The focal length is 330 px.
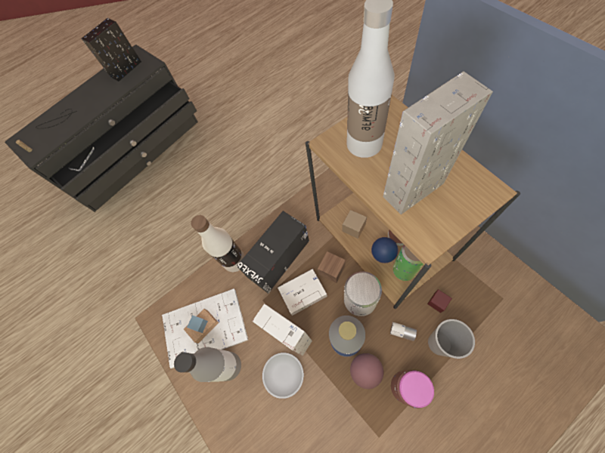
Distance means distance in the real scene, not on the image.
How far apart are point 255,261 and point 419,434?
1.552 ft

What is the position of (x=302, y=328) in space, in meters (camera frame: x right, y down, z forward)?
(-0.001, 0.231, 0.744)

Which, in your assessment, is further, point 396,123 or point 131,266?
point 131,266

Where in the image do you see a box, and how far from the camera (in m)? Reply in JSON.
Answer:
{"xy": [207, 329], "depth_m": 0.734}

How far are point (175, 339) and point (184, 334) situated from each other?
2.2 cm

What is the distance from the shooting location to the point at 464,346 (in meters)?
0.63

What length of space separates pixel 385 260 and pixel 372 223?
0.396 ft

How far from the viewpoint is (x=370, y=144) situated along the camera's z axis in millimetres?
517

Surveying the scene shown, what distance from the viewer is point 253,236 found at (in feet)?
2.80

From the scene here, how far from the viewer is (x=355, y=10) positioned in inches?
88.36

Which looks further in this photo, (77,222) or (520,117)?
(77,222)

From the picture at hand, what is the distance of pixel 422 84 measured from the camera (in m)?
0.86

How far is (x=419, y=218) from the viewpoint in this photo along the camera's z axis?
49.1cm

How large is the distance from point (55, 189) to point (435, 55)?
205.6 centimetres

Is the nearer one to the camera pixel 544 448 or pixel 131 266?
pixel 544 448

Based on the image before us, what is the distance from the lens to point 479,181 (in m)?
0.51

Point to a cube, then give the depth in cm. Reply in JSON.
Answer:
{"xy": [354, 223], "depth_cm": 77.9}

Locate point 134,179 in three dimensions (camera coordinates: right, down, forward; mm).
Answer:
(-946, -266, 1844)

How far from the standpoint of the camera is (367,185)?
524 mm
